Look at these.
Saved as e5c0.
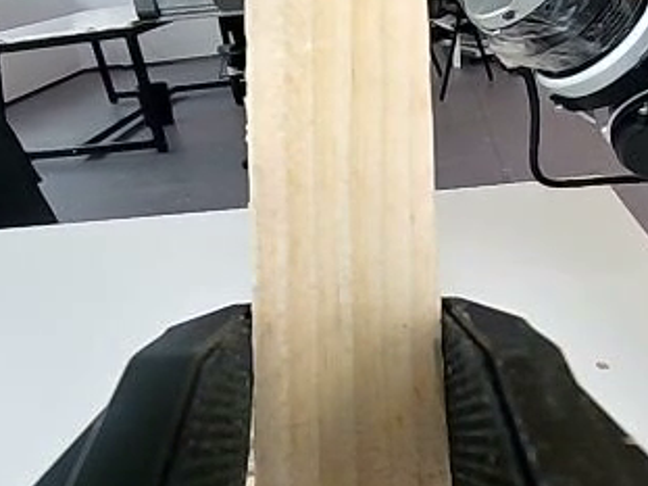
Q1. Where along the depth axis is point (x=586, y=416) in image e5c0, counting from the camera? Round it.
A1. 6 cm

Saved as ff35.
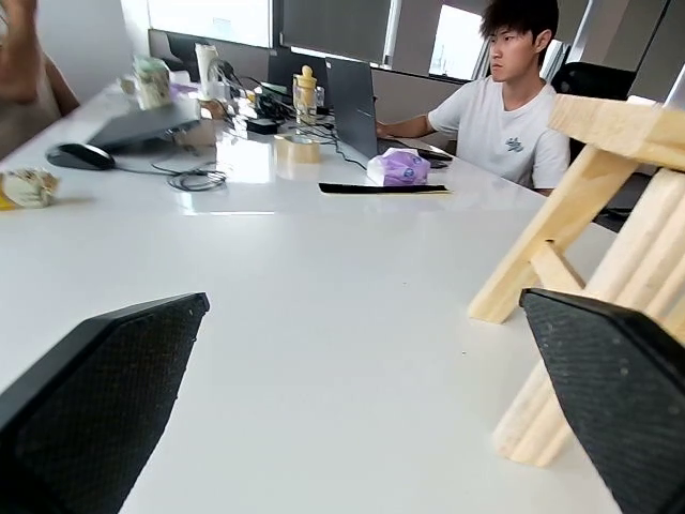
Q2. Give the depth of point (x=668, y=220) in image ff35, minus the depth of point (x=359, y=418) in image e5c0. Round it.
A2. 7 cm

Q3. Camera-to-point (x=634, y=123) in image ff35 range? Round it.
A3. 16 cm

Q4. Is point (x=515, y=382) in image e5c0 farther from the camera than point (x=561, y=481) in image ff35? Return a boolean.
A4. False

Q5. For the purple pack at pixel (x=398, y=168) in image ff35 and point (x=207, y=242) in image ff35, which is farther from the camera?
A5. The purple pack at pixel (x=398, y=168) in image ff35

